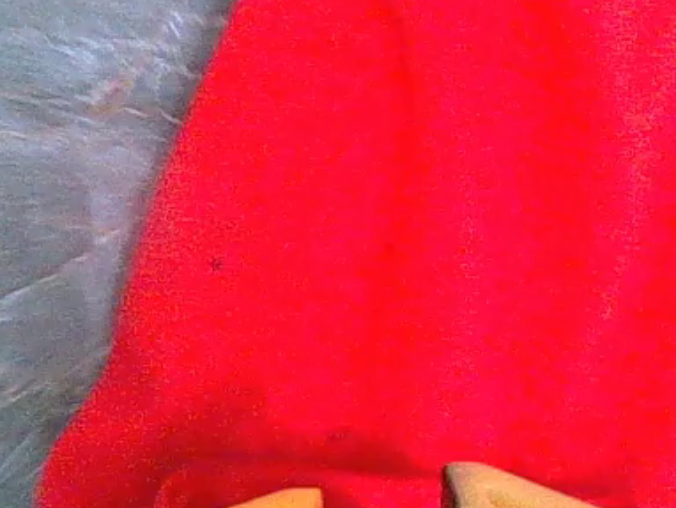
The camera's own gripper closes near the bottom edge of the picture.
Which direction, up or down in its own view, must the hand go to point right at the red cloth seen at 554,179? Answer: up
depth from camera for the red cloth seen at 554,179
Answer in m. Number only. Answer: 0.130
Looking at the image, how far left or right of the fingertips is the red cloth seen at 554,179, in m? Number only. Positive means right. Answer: 0.032
